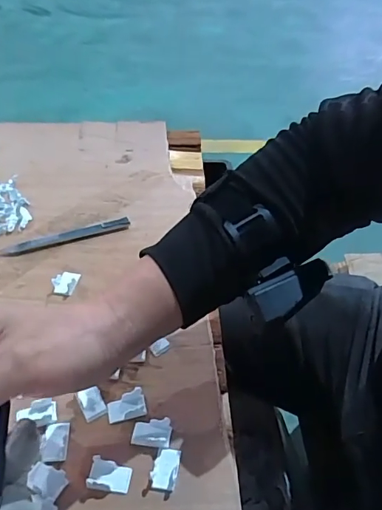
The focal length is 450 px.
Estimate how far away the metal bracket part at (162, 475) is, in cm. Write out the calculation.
Endpoints: (170, 448), (159, 492)
Actual span ≈ 3.4 cm
Apparent span = √((170 - 159)² + (492 - 448)²) = 45 px
Depth = focal length · actual span / apparent span = 450 · 3.4 / 45 = 34.0 cm
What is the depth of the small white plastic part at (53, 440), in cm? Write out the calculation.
Endpoints: (57, 422), (52, 464)
Actual span ≈ 3.3 cm
Apparent span = √((57 - 52)² + (464 - 422)²) = 42 px
Depth = focal length · actual span / apparent span = 450 · 3.3 / 42 = 35.4 cm
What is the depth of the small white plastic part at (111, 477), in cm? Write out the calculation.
Endpoints: (89, 471), (130, 484)
Actual span ≈ 3.1 cm
Apparent span = √((130 - 89)² + (484 - 471)²) = 43 px
Depth = focal length · actual span / apparent span = 450 · 3.1 / 43 = 32.4 cm
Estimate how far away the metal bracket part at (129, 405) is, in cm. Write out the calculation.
Endpoints: (107, 409), (145, 401)
Actual span ≈ 3.3 cm
Apparent span = √((145 - 107)² + (409 - 401)²) = 39 px
Depth = focal length · actual span / apparent span = 450 · 3.3 / 39 = 38.1 cm
